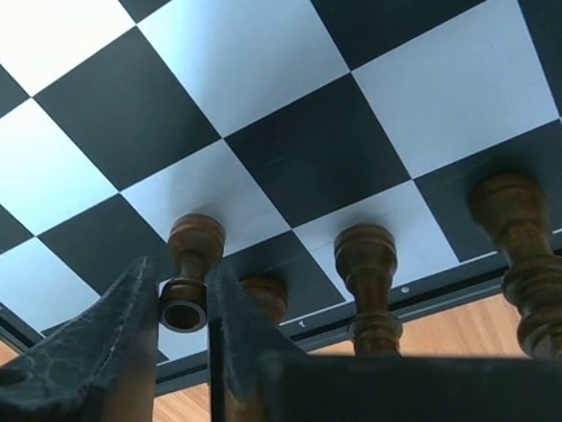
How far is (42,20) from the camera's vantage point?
123mm

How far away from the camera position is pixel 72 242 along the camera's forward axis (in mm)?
168

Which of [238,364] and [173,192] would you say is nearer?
[238,364]

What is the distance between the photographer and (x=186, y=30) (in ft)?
0.409

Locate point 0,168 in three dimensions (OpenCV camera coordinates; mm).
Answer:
(-80, -12, 150)

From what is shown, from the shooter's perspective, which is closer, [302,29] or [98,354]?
[98,354]

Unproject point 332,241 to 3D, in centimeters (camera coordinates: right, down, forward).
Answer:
(1.4, 0.9, 16.5)

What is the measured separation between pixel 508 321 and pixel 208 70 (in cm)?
15.0

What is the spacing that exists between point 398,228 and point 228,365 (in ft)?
0.307

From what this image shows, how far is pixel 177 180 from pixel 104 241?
0.116 ft

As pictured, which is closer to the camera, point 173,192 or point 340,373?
point 340,373

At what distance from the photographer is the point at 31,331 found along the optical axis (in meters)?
0.198

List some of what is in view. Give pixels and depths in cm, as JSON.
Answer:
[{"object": "dark pawn", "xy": [193, 237], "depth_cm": 15.7}, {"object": "board", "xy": [50, 65], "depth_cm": 13.0}]

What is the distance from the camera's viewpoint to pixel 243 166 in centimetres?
14.8

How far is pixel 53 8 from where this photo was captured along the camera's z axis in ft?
0.397

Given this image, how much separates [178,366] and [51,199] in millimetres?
85

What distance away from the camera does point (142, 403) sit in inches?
4.61

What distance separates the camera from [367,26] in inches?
4.90
